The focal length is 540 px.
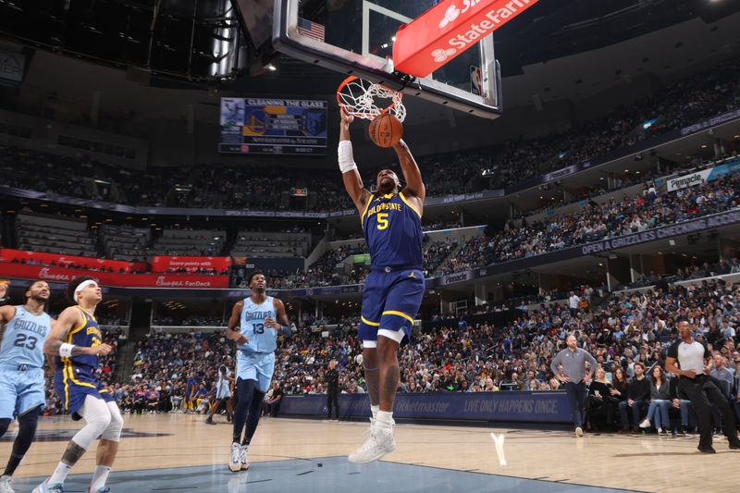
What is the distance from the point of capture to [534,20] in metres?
29.3

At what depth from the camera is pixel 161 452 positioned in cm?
768

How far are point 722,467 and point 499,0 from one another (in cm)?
540

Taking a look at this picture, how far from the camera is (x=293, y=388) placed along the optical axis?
24.4 meters

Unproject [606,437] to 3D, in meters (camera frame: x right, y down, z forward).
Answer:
(4.22, 3.42, 9.55)

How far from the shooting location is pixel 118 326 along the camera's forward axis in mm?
35531

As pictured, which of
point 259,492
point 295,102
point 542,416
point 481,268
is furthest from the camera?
point 295,102

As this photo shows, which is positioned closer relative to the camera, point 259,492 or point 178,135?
point 259,492

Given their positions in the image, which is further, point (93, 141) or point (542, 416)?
point (93, 141)

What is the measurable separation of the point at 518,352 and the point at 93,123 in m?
36.5

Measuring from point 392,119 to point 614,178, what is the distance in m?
30.5

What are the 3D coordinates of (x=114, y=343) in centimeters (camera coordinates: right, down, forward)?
(-1548, 588, 3241)

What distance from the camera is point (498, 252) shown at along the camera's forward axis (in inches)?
1215

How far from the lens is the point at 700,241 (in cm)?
2456

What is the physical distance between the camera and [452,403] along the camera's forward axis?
1441 centimetres

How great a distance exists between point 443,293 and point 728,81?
19927mm

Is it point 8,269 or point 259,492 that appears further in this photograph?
point 8,269

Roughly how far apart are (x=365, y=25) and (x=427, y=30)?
0.98 meters

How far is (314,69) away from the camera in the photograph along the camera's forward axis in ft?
111

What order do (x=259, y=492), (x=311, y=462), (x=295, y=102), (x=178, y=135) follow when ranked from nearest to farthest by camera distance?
(x=259, y=492) → (x=311, y=462) → (x=295, y=102) → (x=178, y=135)

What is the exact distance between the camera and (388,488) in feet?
13.5

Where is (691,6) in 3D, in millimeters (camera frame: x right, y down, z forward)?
(16325, -12215, 27188)

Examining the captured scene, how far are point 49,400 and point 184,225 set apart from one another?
58.1 feet
